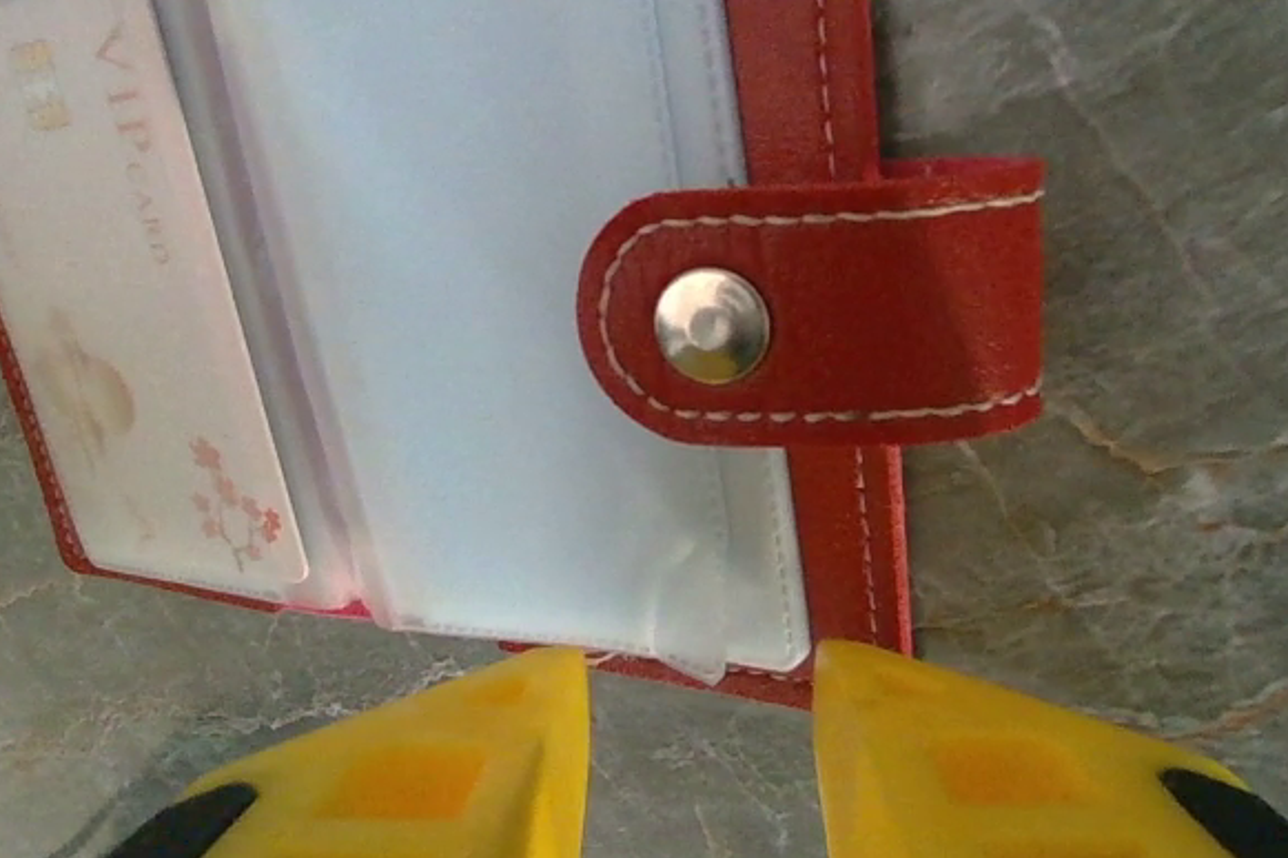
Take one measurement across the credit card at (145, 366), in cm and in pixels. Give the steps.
True size ≈ 9.0 cm
Endpoints: (18, 2), (224, 592)
Apparent size = √((224 - 18)² + (592 - 2)²) = 625 px
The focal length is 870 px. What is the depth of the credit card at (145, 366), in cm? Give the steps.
Distance from the camera = focal length · true size / apparent size = 870 · 9.0 / 625 = 12.5 cm
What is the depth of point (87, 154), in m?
0.120
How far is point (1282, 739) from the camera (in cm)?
8.4
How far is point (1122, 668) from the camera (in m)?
0.089
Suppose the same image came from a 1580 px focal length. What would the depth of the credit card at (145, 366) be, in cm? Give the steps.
Distance from the camera = focal length · true size / apparent size = 1580 · 9.0 / 625 = 22.8 cm
